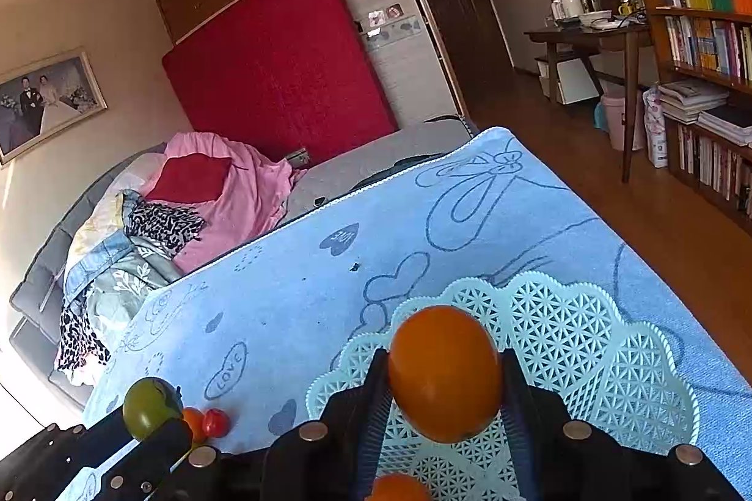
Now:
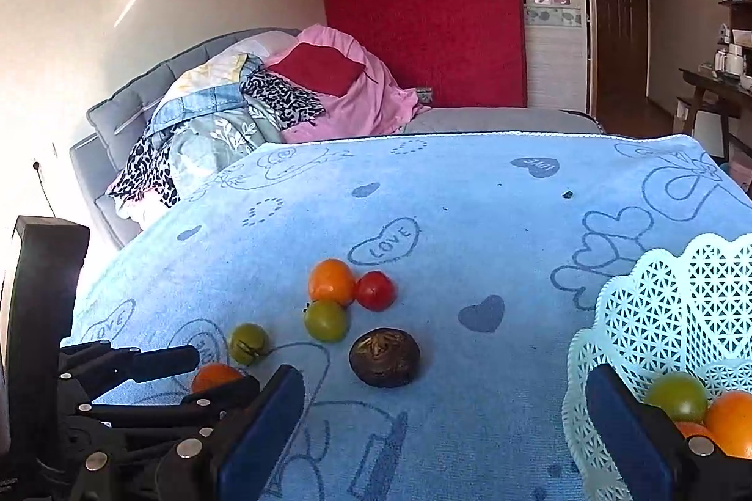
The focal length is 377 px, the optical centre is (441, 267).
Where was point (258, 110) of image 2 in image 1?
[146, 248]
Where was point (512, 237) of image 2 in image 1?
[308, 335]
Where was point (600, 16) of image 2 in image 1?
[438, 12]
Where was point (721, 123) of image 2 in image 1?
[584, 65]
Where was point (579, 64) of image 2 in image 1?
[432, 67]
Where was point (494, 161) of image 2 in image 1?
[307, 249]
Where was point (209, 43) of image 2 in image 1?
[89, 191]
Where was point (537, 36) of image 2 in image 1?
[384, 58]
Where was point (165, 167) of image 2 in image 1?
[91, 331]
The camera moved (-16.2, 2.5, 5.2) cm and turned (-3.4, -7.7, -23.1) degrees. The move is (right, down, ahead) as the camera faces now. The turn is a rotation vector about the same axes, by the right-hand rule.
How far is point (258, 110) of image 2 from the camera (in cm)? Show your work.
In image 1: (146, 248)
Lens distortion: too large to triangulate
Estimated depth ≈ 110.5 cm
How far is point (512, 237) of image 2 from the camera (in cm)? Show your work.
In image 1: (308, 335)
Lens distortion: too large to triangulate
Estimated depth ≈ 32.9 cm
